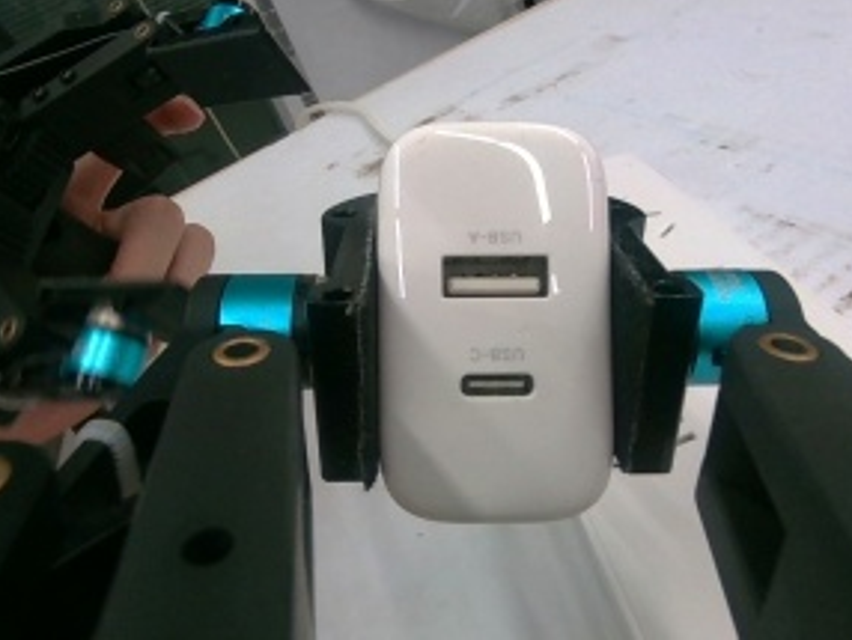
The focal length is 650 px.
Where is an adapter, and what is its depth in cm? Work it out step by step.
Position in the image: (493, 224)
Edges: (489, 122), (498, 518)
Size in the image = √((498 − 489)² + (518 − 122)²) = 396 px
Physical size ≈ 5.9 cm
Distance = focal length × physical size / size in the image = 650 × 5.9 / 396 = 9.7 cm
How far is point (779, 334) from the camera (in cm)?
7.8
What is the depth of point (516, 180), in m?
0.098
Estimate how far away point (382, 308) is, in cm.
9.8
